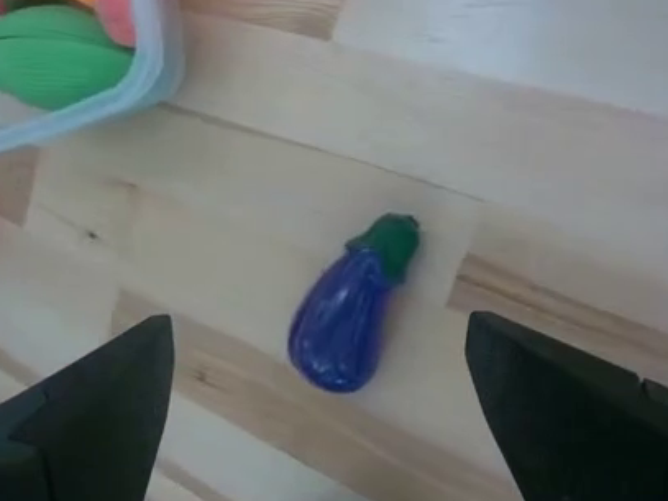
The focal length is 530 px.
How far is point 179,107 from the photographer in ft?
0.815

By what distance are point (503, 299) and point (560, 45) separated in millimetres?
95

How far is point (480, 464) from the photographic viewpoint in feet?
0.714

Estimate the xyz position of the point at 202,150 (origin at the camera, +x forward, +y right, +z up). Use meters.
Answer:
(0.246, -0.062, 0.047)

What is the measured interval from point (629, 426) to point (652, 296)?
0.485ft

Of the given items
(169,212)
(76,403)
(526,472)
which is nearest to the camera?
(76,403)

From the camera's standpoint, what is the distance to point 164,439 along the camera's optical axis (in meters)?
0.262

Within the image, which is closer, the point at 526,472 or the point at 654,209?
the point at 526,472

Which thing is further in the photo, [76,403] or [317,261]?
[317,261]

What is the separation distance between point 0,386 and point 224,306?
0.536ft

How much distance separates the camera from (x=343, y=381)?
8.10 inches

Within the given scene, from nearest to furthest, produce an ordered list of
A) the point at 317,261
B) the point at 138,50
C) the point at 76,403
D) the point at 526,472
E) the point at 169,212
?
the point at 76,403
the point at 526,472
the point at 138,50
the point at 317,261
the point at 169,212

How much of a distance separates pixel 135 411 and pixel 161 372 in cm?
1.3

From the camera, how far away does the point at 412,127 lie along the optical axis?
0.715ft

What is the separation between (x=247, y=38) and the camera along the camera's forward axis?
9.31 inches

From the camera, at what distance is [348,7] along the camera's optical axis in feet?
0.729

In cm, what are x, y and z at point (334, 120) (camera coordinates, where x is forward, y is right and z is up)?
(22.7, -0.1, 5.5)

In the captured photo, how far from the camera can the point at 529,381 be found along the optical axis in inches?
3.49

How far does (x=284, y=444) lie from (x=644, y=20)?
21.6cm

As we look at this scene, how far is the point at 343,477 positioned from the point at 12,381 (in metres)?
0.202

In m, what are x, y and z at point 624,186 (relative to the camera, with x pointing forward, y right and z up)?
(0.198, 0.100, 0.022)

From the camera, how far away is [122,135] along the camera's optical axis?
26.0 centimetres

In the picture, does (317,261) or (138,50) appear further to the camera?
(317,261)
